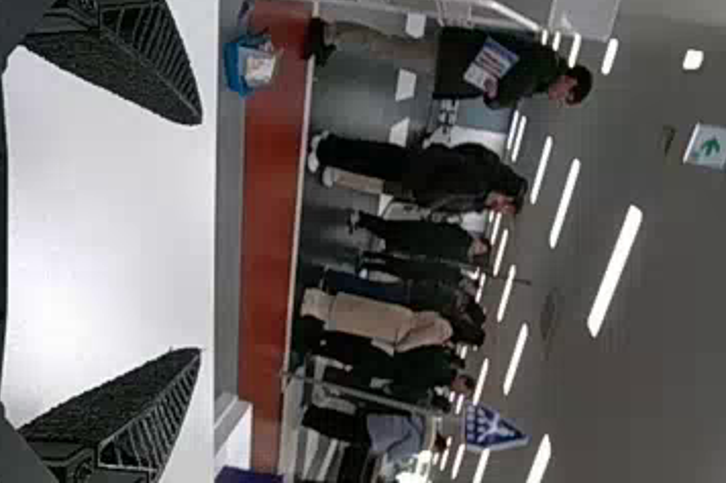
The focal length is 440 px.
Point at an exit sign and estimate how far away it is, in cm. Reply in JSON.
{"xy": [712, 147], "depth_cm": 265.1}
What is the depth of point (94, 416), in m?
0.13
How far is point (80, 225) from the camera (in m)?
0.34
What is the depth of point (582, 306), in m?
4.71
